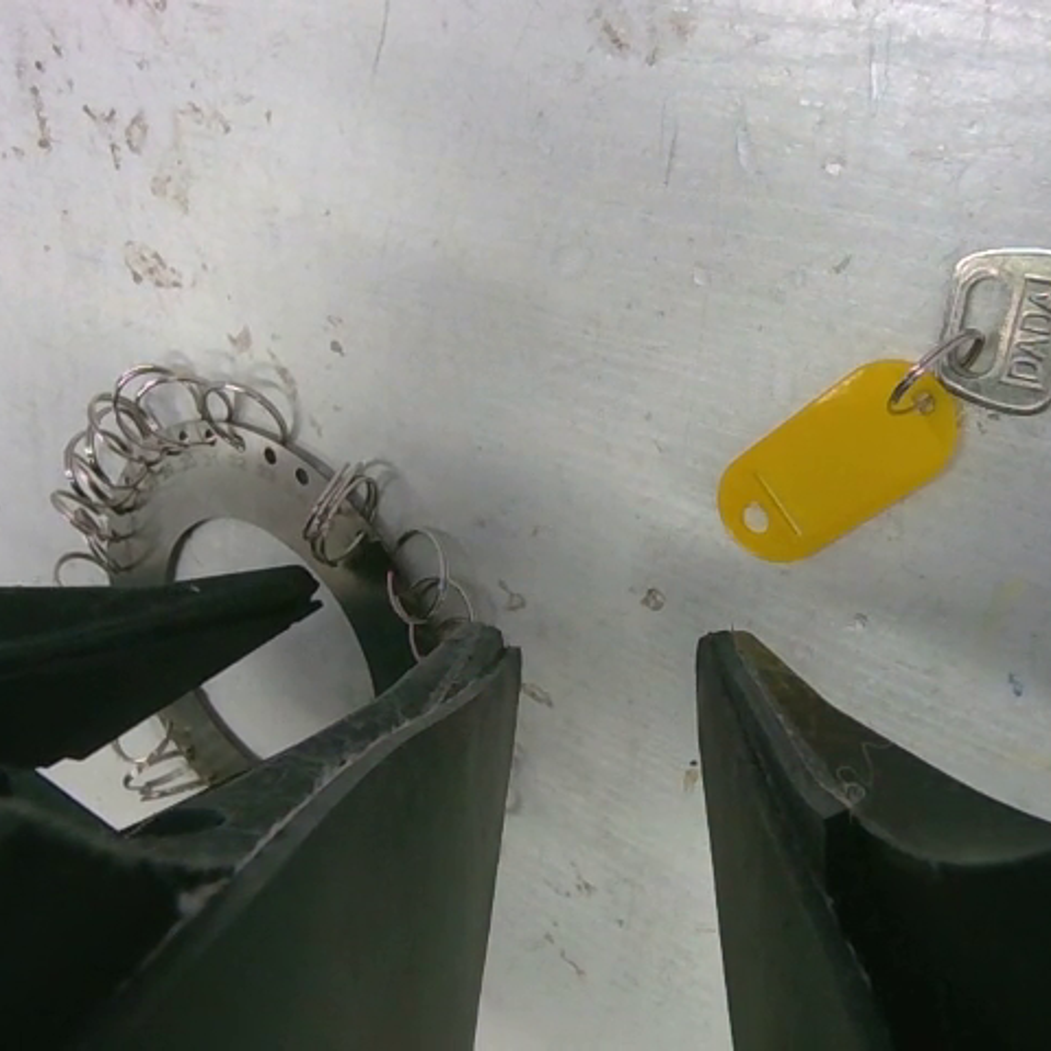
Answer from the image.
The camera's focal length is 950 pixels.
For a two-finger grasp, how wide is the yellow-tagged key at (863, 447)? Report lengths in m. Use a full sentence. The real width of the yellow-tagged key at (863, 447) is roughly 0.022m.
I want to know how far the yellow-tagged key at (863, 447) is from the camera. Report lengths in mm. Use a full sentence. Relative to the camera, the yellow-tagged key at (863, 447) sits at a depth of 163mm.
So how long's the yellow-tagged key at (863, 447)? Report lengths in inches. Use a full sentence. In real life, the yellow-tagged key at (863, 447) is about 1.9in long.
